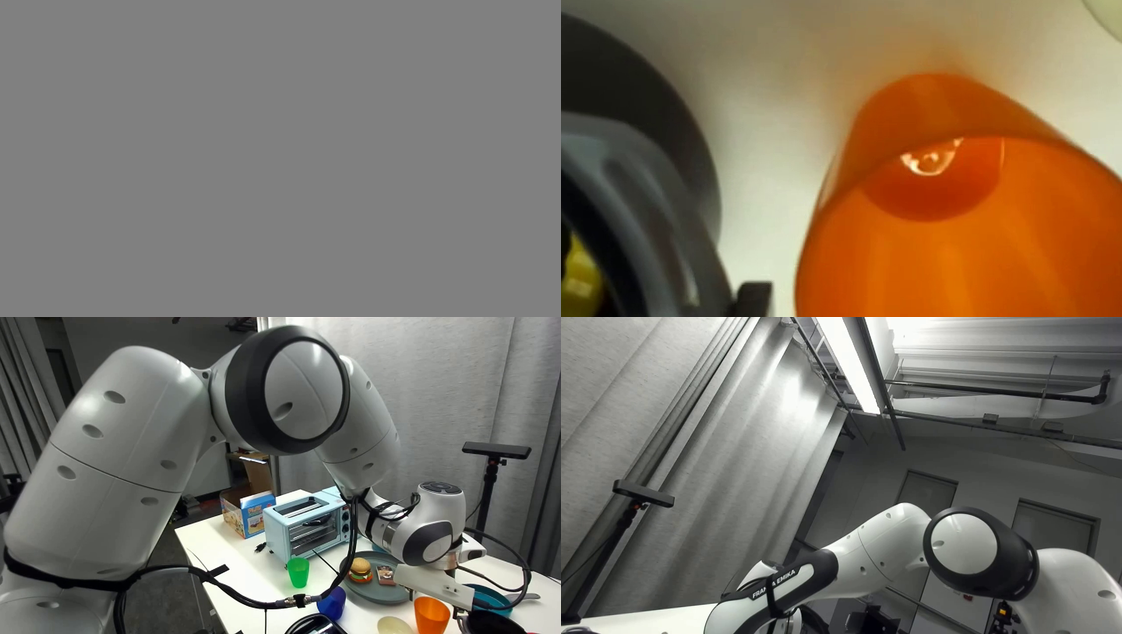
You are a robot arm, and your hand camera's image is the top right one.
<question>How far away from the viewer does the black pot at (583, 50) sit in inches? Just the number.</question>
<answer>7.5</answer>
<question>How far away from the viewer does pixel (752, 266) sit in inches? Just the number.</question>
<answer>9.6</answer>
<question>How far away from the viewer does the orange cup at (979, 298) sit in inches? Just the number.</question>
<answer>7.6</answer>
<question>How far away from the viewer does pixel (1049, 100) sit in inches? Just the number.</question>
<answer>8.7</answer>
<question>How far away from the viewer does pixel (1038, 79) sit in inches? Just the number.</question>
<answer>8.6</answer>
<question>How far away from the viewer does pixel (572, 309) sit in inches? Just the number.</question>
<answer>8.7</answer>
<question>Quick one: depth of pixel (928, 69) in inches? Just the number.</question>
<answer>8.5</answer>
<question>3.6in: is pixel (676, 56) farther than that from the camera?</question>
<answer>yes</answer>
